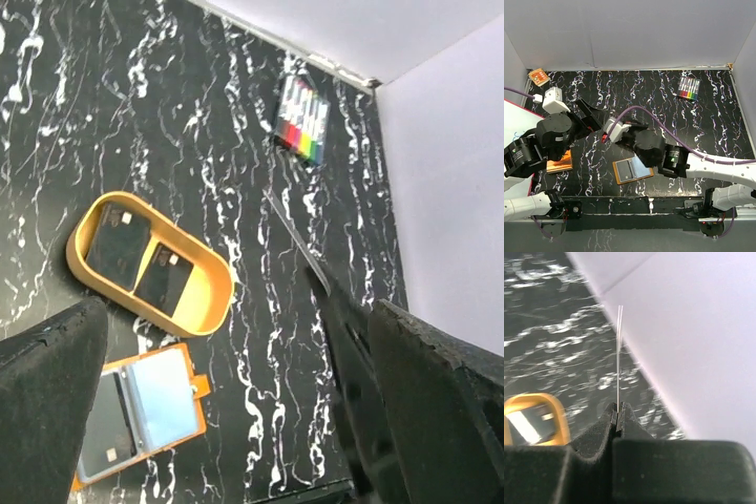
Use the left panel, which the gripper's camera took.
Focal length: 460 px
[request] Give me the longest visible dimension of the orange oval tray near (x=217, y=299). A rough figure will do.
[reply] around 8 inches
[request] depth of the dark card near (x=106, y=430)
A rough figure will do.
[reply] around 17 inches
